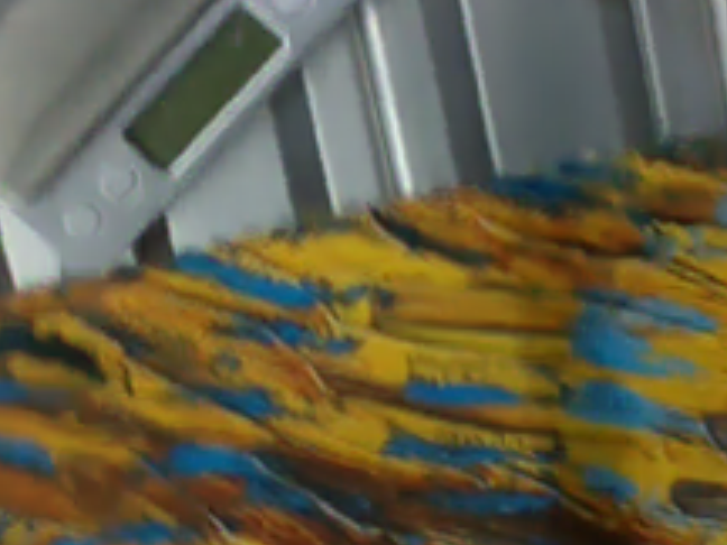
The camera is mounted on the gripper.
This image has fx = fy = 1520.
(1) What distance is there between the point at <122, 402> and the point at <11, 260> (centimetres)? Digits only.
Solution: 4.4
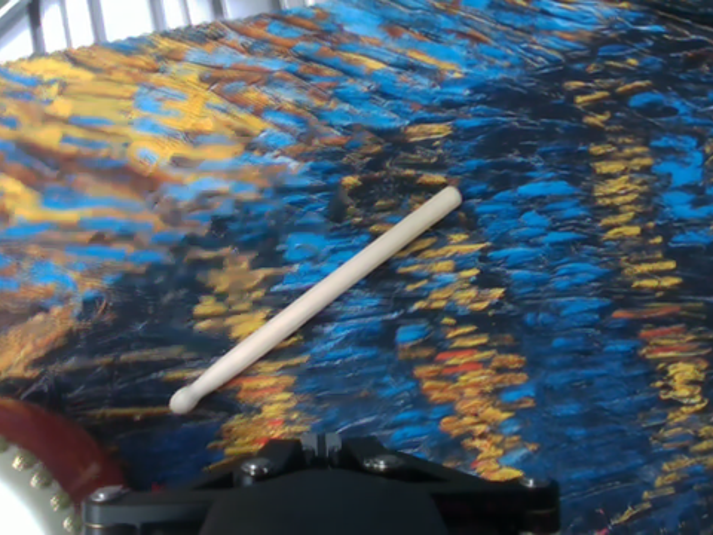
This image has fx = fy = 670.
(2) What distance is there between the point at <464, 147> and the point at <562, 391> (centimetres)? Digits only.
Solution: 17.2
